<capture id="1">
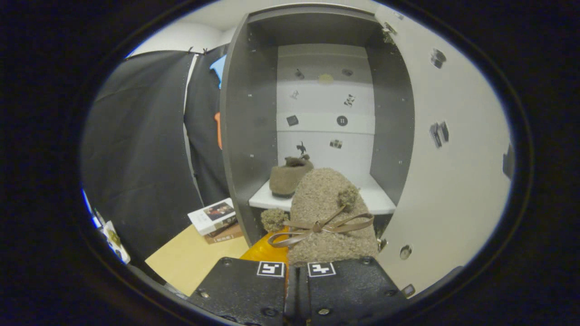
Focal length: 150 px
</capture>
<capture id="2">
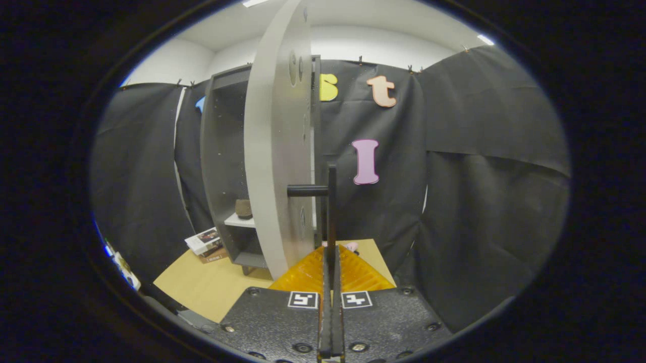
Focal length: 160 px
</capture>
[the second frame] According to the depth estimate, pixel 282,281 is 7.8cm from the camera.
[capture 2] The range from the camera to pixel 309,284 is 7.5cm.
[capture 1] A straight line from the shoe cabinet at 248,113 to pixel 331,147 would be 31.4cm long.
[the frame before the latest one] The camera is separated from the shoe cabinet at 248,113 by 31.3cm.
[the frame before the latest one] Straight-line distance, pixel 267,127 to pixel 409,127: 39.0cm.
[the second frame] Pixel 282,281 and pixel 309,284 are 1.7cm apart.
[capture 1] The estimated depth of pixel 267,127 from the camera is 43.0cm.
